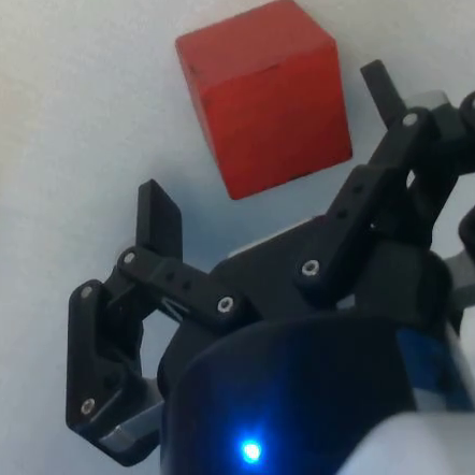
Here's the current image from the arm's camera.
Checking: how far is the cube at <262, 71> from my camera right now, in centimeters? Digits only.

21.5

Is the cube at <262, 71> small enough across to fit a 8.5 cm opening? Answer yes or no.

yes

